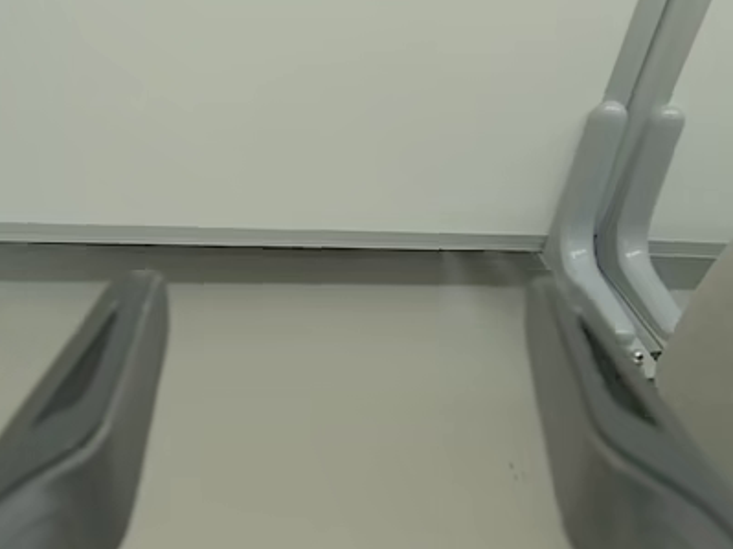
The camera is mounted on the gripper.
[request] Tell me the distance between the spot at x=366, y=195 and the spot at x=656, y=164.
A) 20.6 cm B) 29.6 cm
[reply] B) 29.6 cm
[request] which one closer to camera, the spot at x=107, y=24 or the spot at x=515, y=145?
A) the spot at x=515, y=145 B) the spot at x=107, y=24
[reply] B) the spot at x=107, y=24
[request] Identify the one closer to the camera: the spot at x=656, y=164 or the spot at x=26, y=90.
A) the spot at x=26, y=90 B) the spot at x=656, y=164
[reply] A) the spot at x=26, y=90
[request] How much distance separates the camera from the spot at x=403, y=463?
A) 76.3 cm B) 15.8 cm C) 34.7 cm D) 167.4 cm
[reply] A) 76.3 cm
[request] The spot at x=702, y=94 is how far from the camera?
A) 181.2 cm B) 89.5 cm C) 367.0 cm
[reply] B) 89.5 cm
